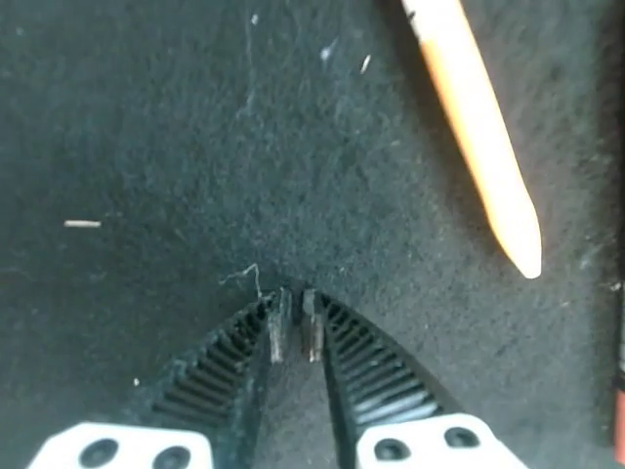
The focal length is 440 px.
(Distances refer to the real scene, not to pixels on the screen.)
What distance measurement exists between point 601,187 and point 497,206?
40 millimetres

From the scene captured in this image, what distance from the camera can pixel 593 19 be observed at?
0.414 ft

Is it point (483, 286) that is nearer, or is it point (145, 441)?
point (145, 441)

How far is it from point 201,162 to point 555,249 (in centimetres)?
11.2

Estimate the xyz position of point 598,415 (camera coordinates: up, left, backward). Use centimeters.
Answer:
(-6.4, -9.7, -15.6)

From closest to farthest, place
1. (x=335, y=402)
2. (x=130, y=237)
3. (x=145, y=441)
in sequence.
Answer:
(x=145, y=441) → (x=335, y=402) → (x=130, y=237)

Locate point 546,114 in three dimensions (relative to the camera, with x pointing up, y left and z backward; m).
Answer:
(0.035, -0.066, -0.131)

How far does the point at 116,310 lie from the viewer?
0.13 meters

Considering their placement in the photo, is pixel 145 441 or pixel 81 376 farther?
pixel 81 376

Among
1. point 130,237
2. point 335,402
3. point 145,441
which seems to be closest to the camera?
point 145,441

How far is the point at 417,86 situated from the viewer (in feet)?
0.41

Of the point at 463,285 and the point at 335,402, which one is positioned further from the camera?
the point at 463,285

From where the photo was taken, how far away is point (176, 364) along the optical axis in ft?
0.32

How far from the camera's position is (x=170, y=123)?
0.391 feet

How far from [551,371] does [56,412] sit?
0.531ft

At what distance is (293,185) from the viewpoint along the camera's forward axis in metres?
0.13

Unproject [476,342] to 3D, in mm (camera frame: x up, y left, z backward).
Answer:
(-35, -50, -144)

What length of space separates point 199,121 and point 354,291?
2.63 inches

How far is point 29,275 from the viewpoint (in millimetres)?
125

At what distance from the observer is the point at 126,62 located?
0.12 metres

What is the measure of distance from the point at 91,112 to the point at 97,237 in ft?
0.11

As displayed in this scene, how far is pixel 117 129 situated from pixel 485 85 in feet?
0.32

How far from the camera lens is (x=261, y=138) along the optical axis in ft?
0.40
